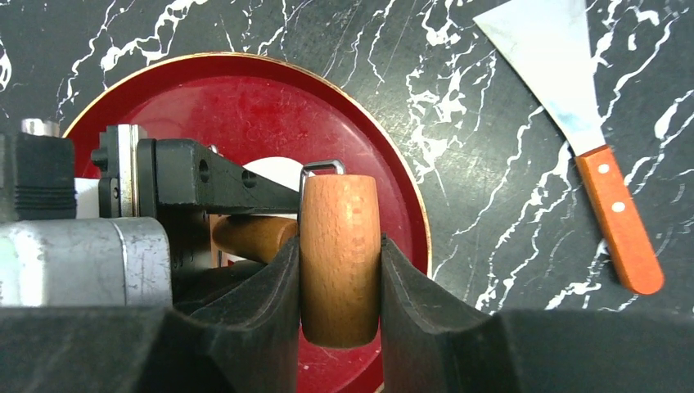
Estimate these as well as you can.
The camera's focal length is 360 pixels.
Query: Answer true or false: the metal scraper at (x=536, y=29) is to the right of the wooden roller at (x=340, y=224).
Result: true
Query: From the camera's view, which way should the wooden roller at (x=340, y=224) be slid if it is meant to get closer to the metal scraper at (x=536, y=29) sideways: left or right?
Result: right
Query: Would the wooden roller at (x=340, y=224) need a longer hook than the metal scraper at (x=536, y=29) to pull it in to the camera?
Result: no
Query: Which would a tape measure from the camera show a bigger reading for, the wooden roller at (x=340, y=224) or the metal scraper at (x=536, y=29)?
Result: the metal scraper
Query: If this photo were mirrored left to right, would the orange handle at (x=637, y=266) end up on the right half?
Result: no
